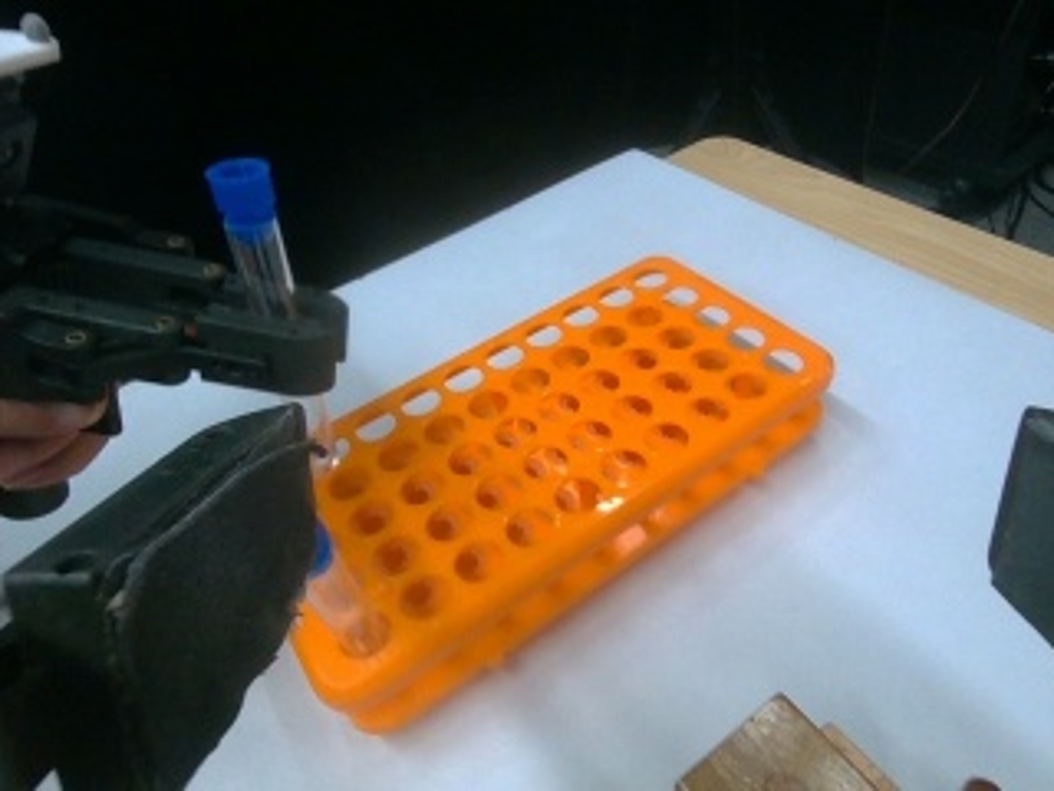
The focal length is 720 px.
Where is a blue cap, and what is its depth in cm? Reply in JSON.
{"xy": [238, 176], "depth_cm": 18.5}
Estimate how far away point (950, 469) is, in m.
0.320
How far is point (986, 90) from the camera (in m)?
1.355
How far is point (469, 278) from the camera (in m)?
0.478
